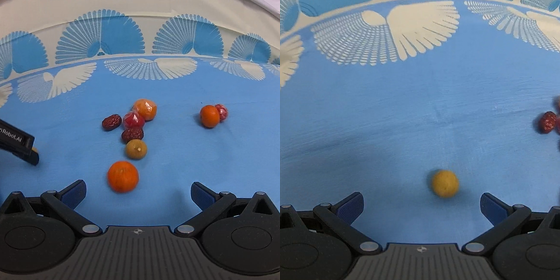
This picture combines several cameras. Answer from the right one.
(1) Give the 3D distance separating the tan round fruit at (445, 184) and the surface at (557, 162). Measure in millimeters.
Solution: 132
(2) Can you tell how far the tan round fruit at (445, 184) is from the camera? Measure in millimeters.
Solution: 152
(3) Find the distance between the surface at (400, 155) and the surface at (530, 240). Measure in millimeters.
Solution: 136
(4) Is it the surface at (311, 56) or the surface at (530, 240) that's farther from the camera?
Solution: surface at (311, 56)
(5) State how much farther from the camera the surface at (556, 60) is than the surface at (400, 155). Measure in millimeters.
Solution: 36
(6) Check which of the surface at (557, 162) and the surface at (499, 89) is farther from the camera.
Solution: surface at (499, 89)
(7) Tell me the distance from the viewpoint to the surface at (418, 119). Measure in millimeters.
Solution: 183
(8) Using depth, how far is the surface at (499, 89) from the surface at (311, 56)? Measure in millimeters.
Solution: 287
